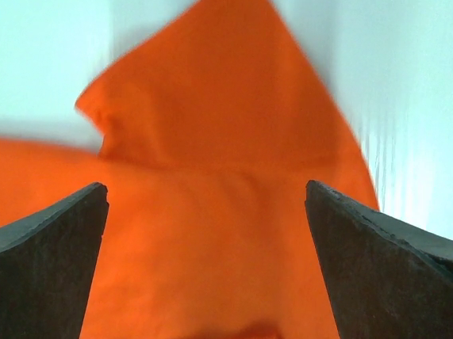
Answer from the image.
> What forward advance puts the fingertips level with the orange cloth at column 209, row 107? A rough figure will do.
around 9cm
